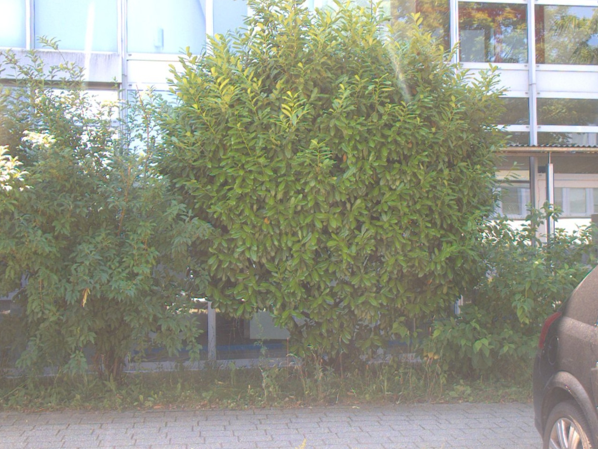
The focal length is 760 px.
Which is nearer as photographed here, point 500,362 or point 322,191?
point 322,191

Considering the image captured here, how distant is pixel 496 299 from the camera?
765 centimetres

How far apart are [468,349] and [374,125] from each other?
2.14 meters

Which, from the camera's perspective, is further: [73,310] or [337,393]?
[73,310]

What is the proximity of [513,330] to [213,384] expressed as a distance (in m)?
2.88

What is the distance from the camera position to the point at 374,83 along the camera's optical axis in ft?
23.2

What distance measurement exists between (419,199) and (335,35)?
1.73m

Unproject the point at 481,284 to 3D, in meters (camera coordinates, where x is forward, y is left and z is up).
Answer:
(7.63, -1.85, -0.58)

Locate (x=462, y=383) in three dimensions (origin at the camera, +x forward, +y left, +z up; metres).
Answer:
(7.29, -1.59, -1.47)

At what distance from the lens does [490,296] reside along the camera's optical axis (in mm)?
7725

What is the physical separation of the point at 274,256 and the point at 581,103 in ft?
23.5

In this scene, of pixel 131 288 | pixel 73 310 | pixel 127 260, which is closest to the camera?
pixel 131 288

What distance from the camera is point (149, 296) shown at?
6.70m

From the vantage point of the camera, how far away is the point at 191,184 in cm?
658

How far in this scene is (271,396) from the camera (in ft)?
22.1

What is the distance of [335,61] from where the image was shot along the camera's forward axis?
7.25 meters

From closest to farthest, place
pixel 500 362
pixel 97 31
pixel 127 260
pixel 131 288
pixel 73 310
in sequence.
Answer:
1. pixel 131 288
2. pixel 127 260
3. pixel 73 310
4. pixel 500 362
5. pixel 97 31

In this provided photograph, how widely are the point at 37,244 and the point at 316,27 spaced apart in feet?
9.18

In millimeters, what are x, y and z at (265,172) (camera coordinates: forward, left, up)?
(6499, 284, 422)

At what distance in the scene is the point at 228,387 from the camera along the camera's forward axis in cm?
703

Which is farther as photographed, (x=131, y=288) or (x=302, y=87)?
(x=302, y=87)

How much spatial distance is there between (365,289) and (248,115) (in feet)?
6.20

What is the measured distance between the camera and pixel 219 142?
22.0ft
